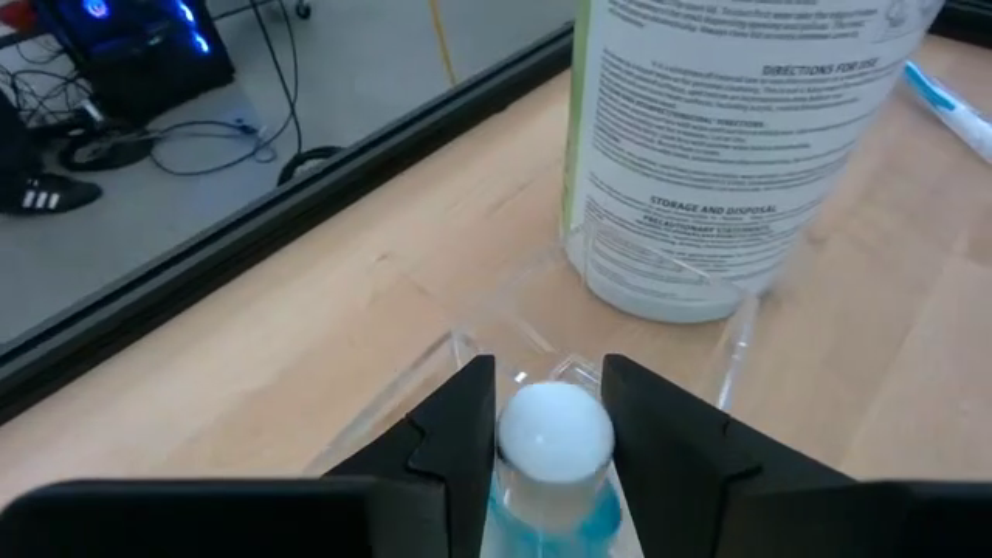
Wider than 0.4 inches? I mean the white cap.
1. No 2. Yes
=> 2
Tell me: the white cap or the small blue white-capped toothpaste tube @ 958,115, which is nearer the camera?
1. the small blue white-capped toothpaste tube 2. the white cap
=> 2
